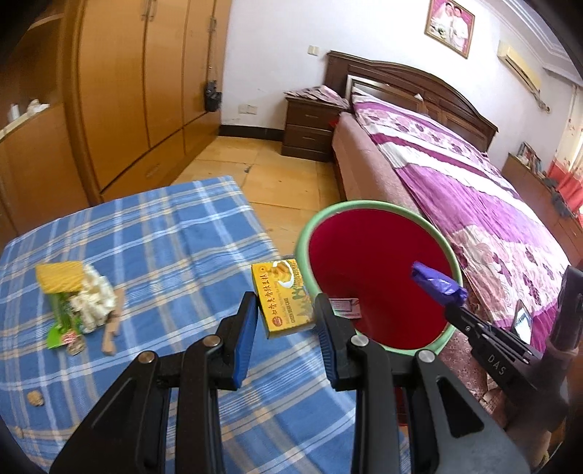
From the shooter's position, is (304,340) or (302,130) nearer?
(304,340)

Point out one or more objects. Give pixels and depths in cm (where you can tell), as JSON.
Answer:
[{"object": "white crumpled wad", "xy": [91, 297]}, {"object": "wooden stick", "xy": [112, 326], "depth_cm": 16.4}, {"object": "yellow packet", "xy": [58, 275]}, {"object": "green wrapper", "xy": [60, 322]}, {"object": "blue plaid table", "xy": [164, 226], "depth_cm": 28.7}, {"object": "yellow snack box", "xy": [282, 297], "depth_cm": 11.3}]

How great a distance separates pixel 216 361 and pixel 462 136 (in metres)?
2.69

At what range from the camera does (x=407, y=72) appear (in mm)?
1382

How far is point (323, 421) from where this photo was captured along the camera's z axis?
14.7 centimetres

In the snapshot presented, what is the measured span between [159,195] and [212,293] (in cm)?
22.4

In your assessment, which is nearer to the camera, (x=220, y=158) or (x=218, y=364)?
(x=218, y=364)

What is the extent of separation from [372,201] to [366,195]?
609mm

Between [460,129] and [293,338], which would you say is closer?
[293,338]

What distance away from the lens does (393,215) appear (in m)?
0.34

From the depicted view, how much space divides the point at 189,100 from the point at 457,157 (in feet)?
6.35

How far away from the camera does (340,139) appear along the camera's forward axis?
141.6 cm

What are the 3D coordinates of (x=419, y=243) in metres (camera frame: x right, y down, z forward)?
(0.216, 0.004, 0.326)

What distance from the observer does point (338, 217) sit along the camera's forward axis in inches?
12.90

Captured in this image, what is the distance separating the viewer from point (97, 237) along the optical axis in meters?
0.25

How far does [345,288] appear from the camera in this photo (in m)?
0.47

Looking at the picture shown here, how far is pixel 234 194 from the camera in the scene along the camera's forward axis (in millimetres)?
364

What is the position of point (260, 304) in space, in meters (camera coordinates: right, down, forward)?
(-0.014, 0.032, 0.112)
